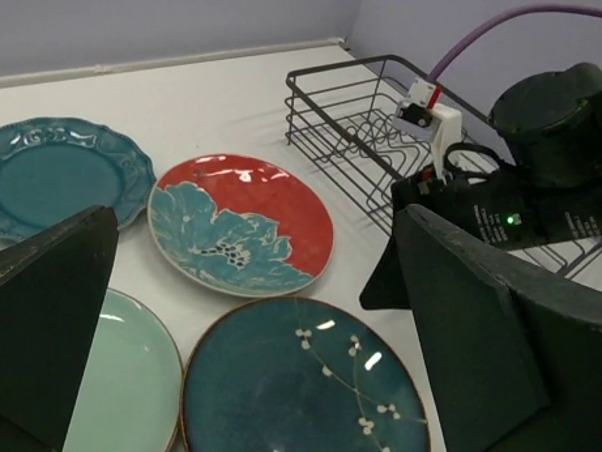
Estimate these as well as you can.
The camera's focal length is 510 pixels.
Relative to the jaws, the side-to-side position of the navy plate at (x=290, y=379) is 2 centimetres right.
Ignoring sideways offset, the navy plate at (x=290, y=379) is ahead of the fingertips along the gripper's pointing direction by 5 centimetres.
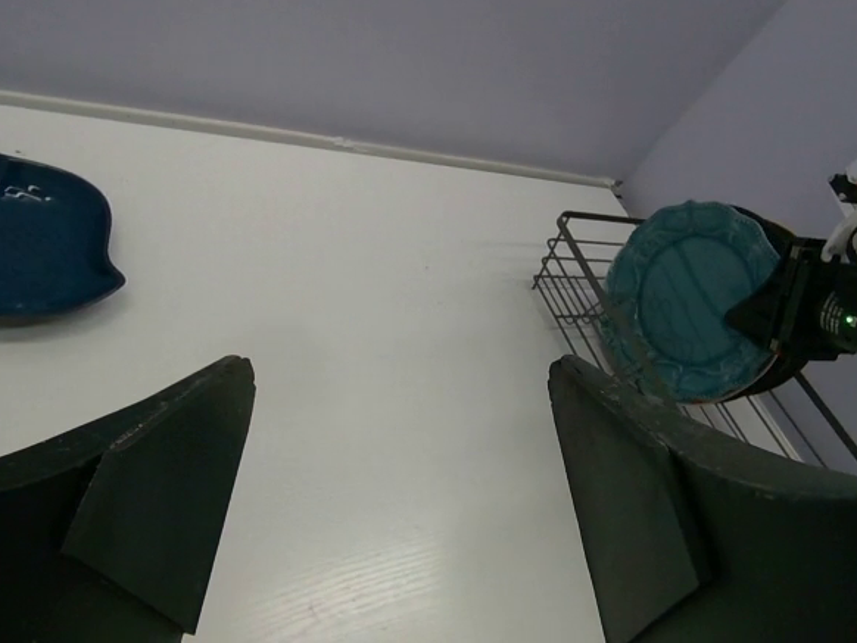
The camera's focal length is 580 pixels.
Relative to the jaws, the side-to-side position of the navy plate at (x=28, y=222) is 31 centimetres left.
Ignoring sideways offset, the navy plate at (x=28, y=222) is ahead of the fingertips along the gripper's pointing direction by 25 centimetres.
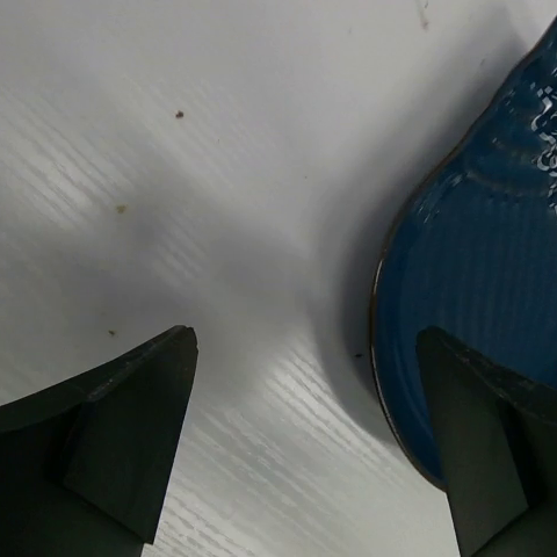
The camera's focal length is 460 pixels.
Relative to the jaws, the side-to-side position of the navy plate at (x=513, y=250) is 9 centimetres right.
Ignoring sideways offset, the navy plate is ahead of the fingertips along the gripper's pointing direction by 6 centimetres.
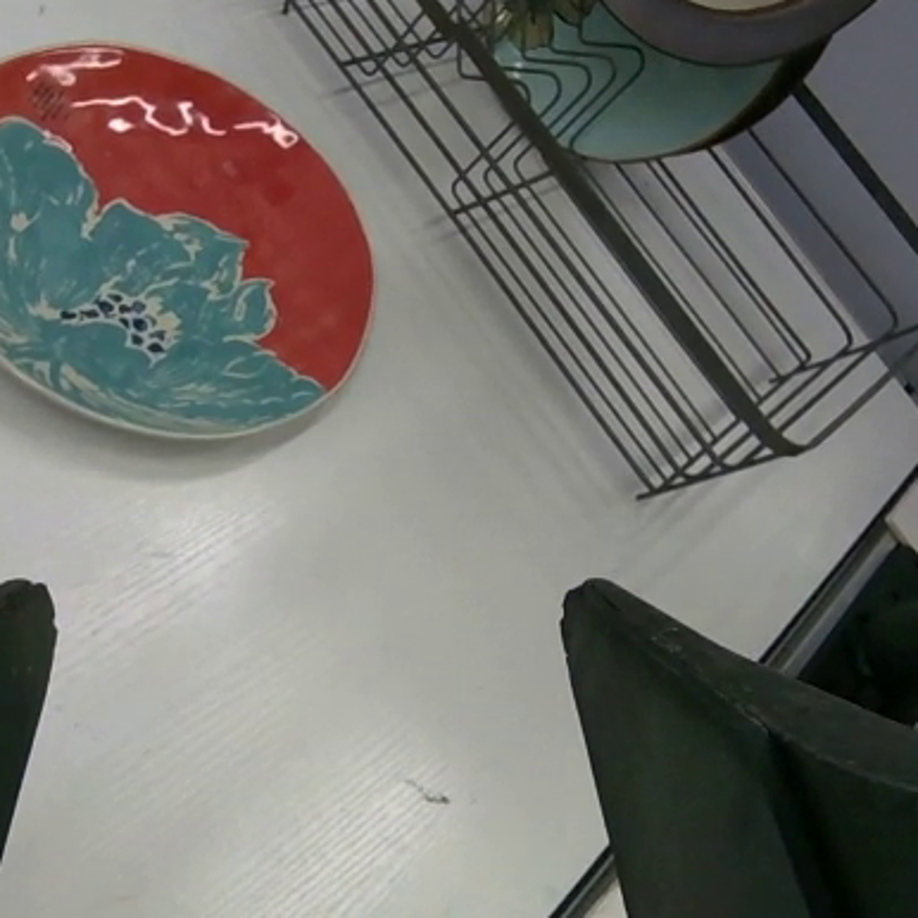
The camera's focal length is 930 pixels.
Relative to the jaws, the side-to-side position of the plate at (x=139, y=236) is 9 centimetres left.
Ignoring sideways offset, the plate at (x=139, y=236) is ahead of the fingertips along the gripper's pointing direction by 28 centimetres.
